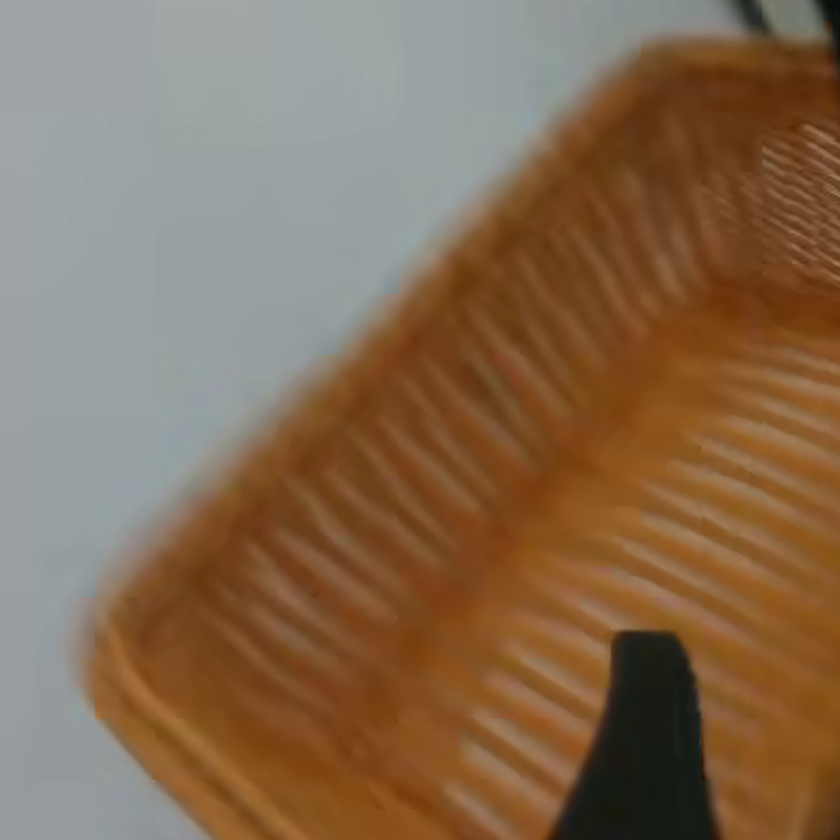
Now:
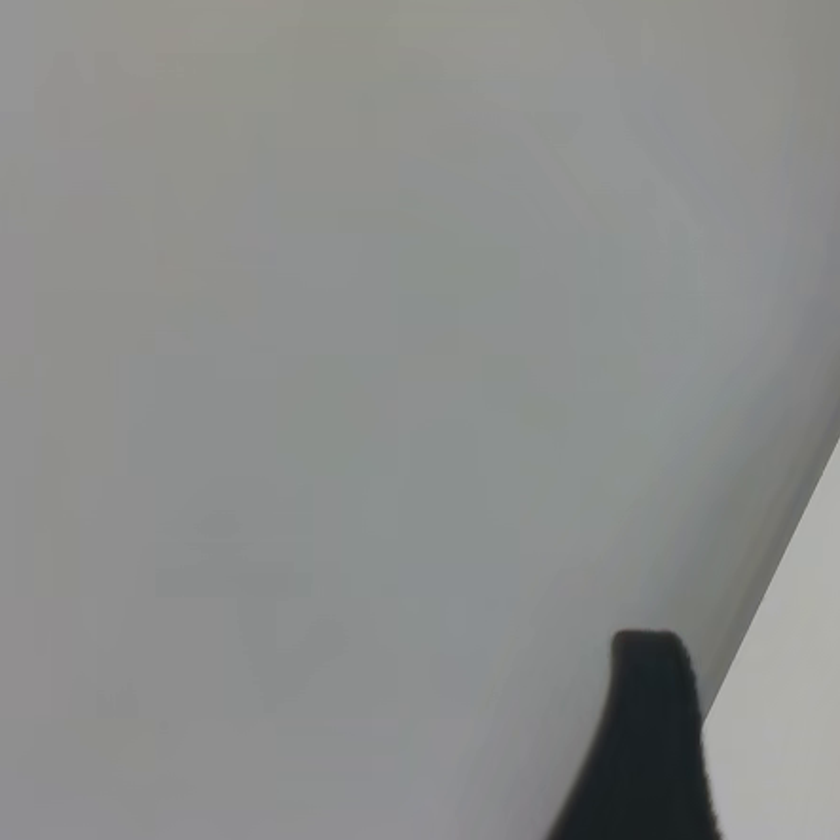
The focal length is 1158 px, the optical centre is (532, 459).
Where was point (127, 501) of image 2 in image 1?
out of view
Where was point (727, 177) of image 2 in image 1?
[475, 99]
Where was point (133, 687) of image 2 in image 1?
out of view
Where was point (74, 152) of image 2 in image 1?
out of view
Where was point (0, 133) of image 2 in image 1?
out of view
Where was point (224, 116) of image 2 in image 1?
out of view
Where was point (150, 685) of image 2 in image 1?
out of view
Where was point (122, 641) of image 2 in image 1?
out of view
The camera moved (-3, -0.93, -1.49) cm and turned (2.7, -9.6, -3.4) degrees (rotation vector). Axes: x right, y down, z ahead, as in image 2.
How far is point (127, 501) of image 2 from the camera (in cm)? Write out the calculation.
In image 1: out of view, so can't triangulate
Estimated depth ≈ 55.7 cm
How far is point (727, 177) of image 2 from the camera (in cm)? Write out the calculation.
In image 1: (475, 99)
Lens distortion: small
Corrected for the turn = (475, 99) rotated by (-2.7, 9.6, 3.4) degrees = (689, 159)
Parallax in x = 689 - 727 = -38 px
Pixels from centre = 689 - 532 = 157 px
Depth = (focal length × move right - pixels from centre × move ahead) / parallax = (1158 × (-3) - 157 × (-1.49)) / (-38) = (-3474 - (-233.93)) / (-38) = -3240.07 / (-38) = 85.3 cm
